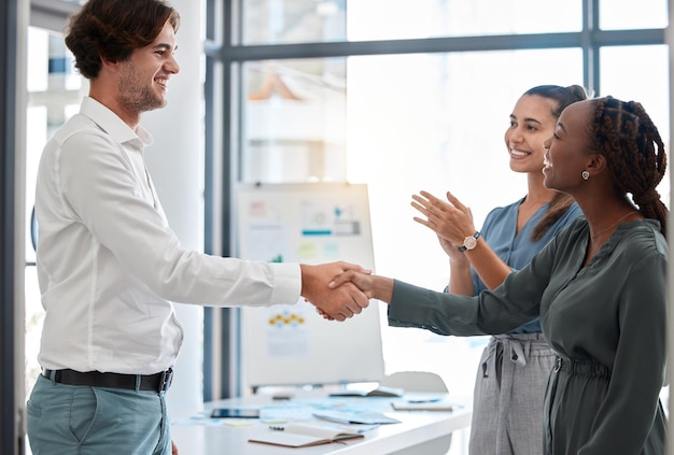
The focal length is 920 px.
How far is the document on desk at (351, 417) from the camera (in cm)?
374.4
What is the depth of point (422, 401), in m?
4.305
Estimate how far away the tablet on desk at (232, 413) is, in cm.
392.8
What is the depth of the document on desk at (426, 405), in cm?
416.8
